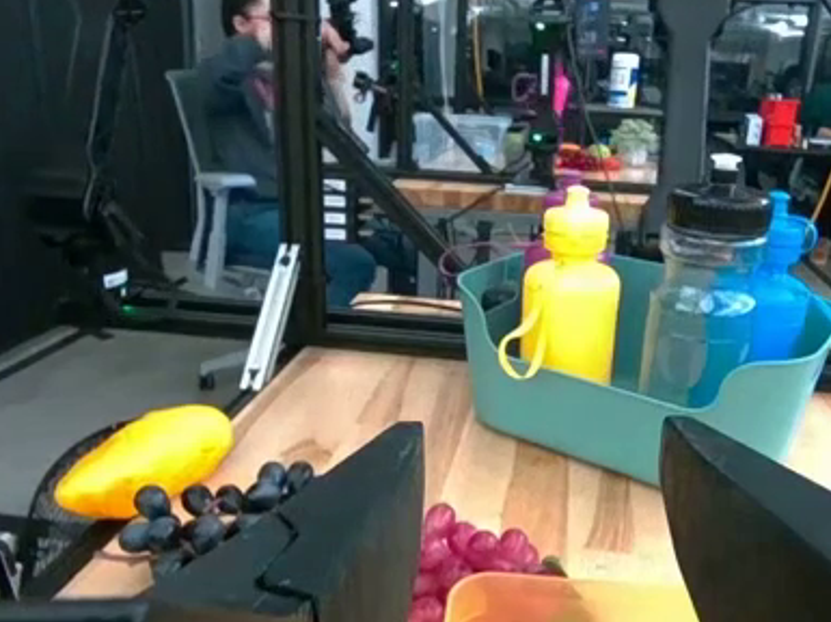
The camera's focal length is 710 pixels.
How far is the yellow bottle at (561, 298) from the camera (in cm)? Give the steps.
Actual size ≈ 13.1 cm
Edges: (554, 368), (574, 187)
Size in pixels = √((574 - 554)² + (368 - 187)²) = 182 px
Distance = focal length × actual size / size in pixels = 710 × 13.1 / 182 = 51.1 cm
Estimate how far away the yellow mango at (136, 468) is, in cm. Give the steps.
Actual size ≈ 11.3 cm
Edges: (65, 509), (226, 417)
Size in pixels = √((226 - 65)² + (509 - 417)²) = 185 px
Distance = focal length × actual size / size in pixels = 710 × 11.3 / 185 = 43.4 cm
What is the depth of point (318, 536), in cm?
6.8
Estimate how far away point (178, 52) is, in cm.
349.9
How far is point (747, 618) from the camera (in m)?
0.079
